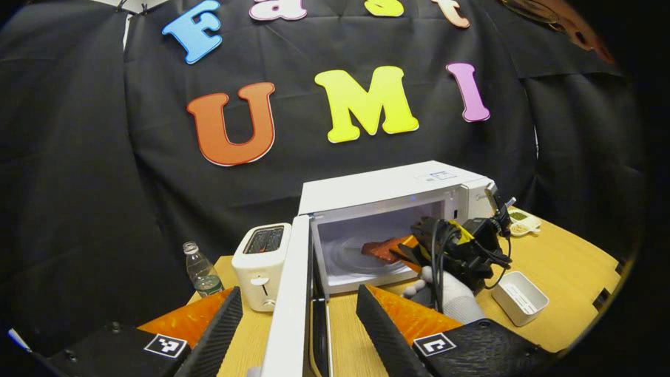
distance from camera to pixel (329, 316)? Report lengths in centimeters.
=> I'd say 41.2 centimeters.
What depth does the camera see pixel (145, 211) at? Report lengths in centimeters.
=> Pixel (145, 211) sits about 58.5 centimeters away.
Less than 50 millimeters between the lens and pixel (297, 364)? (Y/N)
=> N
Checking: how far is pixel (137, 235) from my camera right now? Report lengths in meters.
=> It's 0.548 meters away.
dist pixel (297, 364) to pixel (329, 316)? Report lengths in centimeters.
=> About 35.0 centimeters, straight-line.
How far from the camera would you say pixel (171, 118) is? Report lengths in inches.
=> Around 24.0 inches.
